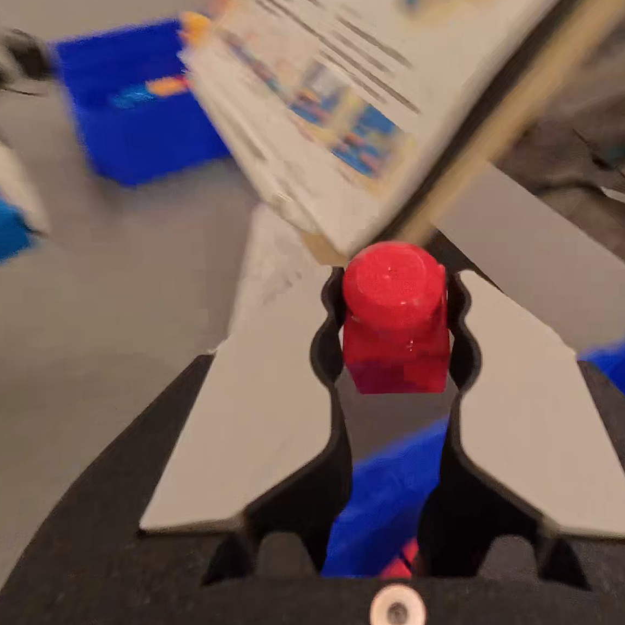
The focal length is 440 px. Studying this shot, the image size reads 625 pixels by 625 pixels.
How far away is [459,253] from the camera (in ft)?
1.520

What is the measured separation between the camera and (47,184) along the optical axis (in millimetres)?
635

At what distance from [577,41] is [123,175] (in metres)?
0.535

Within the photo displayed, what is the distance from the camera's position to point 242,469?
0.237 feet

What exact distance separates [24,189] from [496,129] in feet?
0.953

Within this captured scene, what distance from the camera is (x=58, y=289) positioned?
0.513 m

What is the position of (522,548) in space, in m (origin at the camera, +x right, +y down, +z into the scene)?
(0.029, 0.032, 0.054)

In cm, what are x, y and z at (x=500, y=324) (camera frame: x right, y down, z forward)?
(4.5, 0.3, 9.5)

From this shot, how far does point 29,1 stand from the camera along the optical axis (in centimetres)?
118.4

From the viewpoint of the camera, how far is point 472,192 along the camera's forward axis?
520 millimetres

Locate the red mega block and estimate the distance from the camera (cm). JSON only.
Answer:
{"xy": [395, 321], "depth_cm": 11.1}

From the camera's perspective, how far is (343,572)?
0.303 m

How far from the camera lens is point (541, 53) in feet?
0.584
